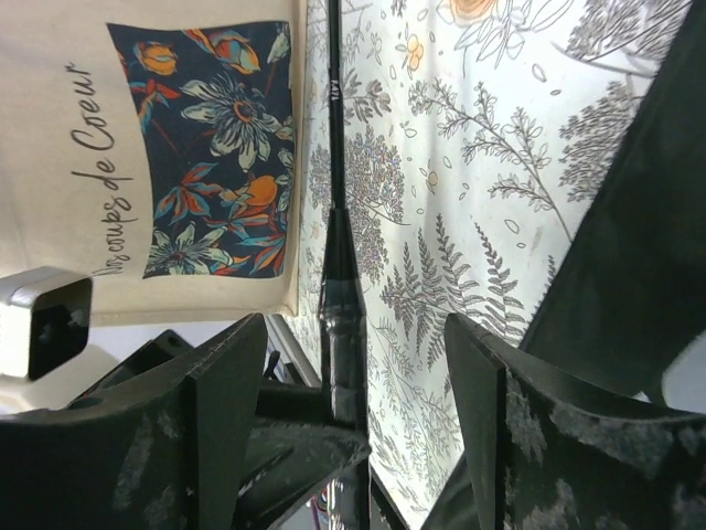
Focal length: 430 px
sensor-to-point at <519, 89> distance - 0.17 m
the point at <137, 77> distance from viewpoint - 0.28 m
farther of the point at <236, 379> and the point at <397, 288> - the point at <397, 288>
